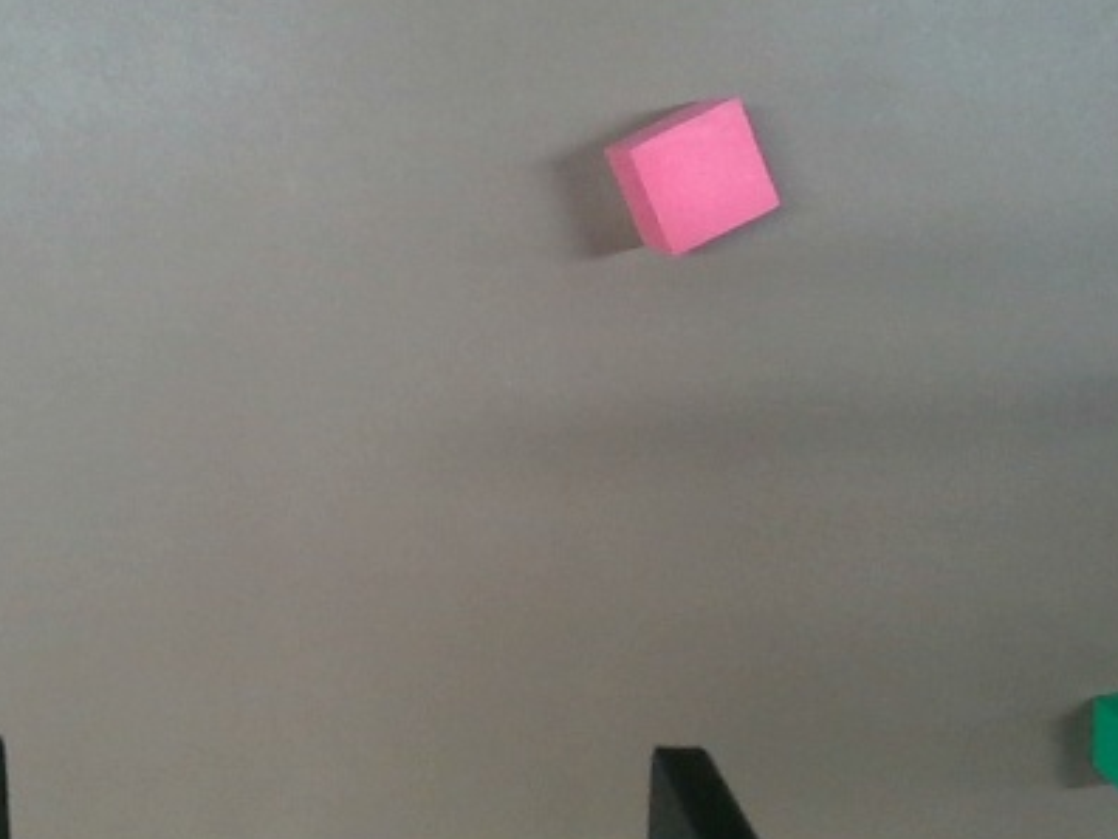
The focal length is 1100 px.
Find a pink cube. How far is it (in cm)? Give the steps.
Pixel: (693, 176)
Endpoints: (667, 116), (719, 232)
Span in the image = √((719 - 667)² + (232 - 116)²) = 127 px
Physical span ≈ 6.3 cm
Distance from the camera = focal length × physical span / span in the image = 1100 × 6.3 / 127 = 54.6 cm
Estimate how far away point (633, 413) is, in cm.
63.2
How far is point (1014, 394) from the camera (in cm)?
63.2
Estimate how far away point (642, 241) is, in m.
0.607
